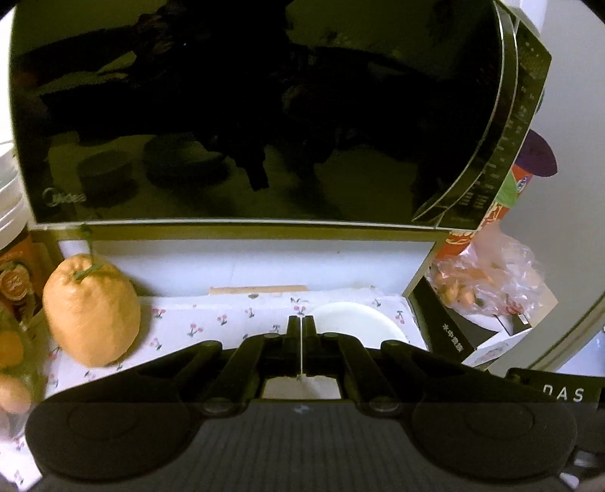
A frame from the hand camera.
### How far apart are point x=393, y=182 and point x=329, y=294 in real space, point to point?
Around 166 millimetres

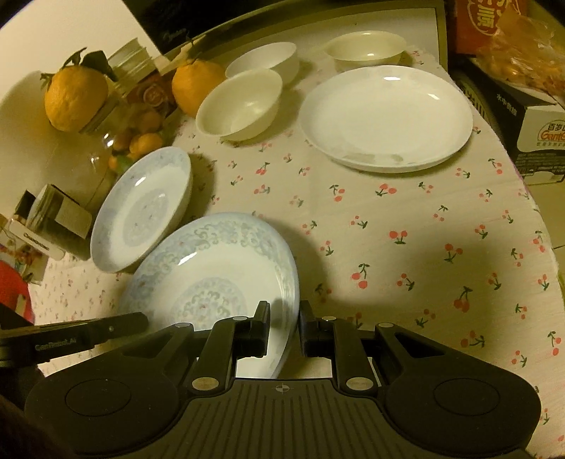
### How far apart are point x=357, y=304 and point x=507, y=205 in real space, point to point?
Around 148 millimetres

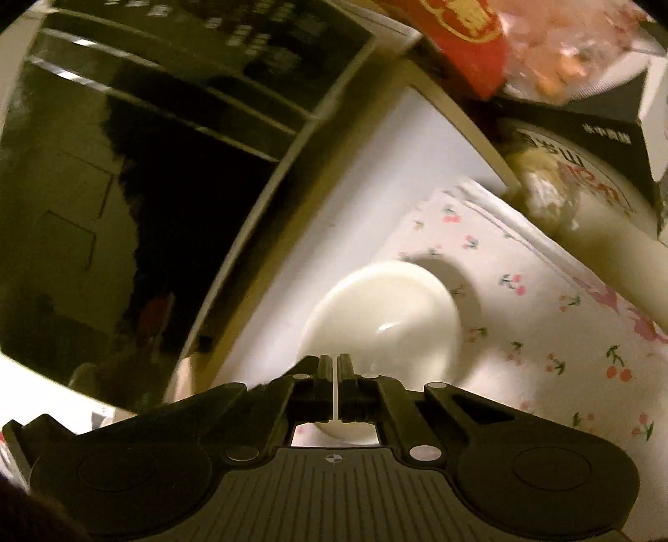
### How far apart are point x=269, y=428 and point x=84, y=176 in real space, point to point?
Around 192 millimetres

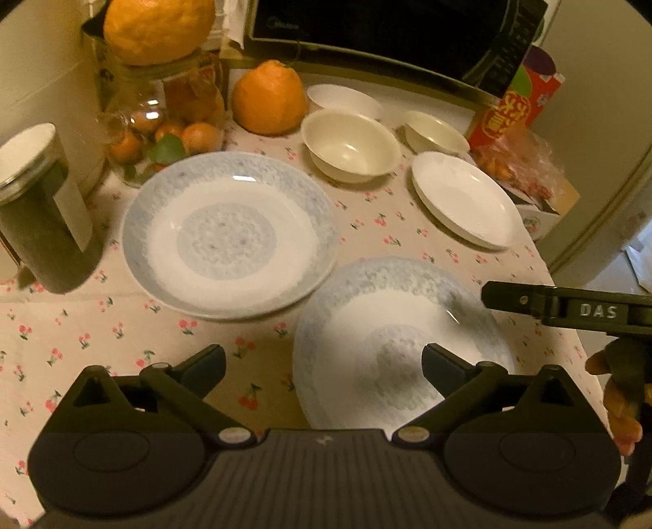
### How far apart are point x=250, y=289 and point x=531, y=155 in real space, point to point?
Around 701 millimetres

